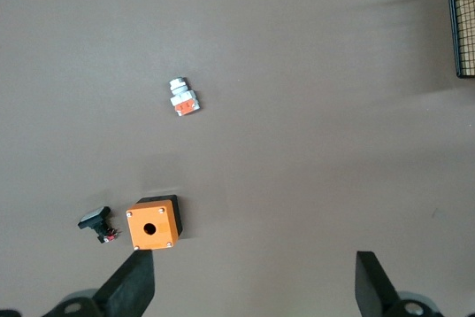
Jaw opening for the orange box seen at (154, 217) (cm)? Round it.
It measures about 9 centimetres.
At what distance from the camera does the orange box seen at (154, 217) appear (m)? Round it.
I'd say 0.60 metres.
